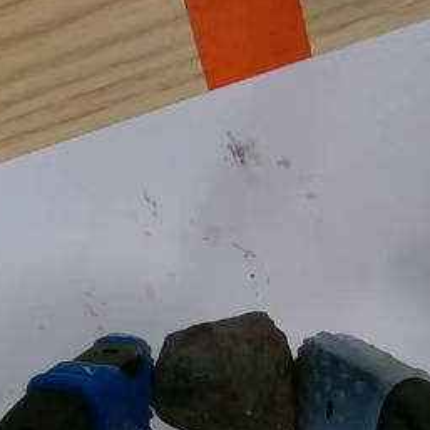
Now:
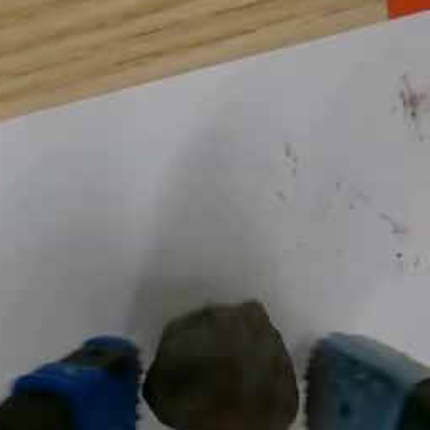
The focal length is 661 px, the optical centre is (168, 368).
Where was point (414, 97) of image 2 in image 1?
[240, 148]
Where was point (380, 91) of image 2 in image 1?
[212, 145]
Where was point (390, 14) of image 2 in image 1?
[209, 87]
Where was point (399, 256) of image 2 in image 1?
[252, 276]
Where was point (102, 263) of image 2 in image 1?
[8, 302]
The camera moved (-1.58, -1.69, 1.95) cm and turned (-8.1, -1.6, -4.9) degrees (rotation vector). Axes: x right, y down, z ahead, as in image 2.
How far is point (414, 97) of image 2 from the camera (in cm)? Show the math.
Match in image 1: (240, 148)
Lens distortion: small
With the camera's turn undone = (240, 148) rotated by (8.1, 1.6, 4.9) degrees = (288, 46)
Shift in x = 288 - 414 = -126 px
Pixels from centre = 288 - 168 = 120 px
Depth = (focal length * move right - pixels from centre * move ahead) / shift = (661 * (-1.58) - 120 * 1.95) / (-126) = (-1044.38 - 234) / (-126) = -1278.38 / (-126) = 10.1 cm
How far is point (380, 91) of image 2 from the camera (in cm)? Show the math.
Match in image 1: (212, 145)
Lens distortion: small
With the camera's turn undone = (212, 145) rotated by (8.1, 1.6, 4.9) degrees = (258, 40)
Shift in x = 258 - 380 = -122 px
Pixels from centre = 258 - 168 = 90 px
Depth = (focal length * move right - pixels from centre * move ahead) / shift = (661 * (-1.58) - 90 * 1.95) / (-122) = (-1044.38 - 175.5) / (-122) = -1219.88 / (-122) = 10.0 cm
